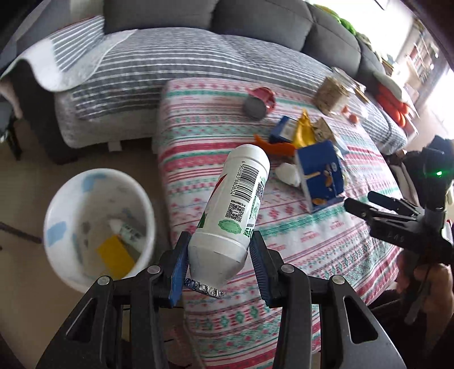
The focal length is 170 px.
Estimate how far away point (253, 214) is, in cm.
11.8
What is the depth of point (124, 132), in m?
0.46
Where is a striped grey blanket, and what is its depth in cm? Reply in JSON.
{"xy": [120, 72], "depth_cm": 30.8}
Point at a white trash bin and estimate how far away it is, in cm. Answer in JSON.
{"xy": [95, 196], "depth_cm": 25.6}
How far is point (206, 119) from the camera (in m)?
0.30
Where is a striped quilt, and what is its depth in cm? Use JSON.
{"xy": [234, 331], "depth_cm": 15.1}
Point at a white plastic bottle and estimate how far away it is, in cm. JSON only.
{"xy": [221, 237], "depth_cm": 9.9}
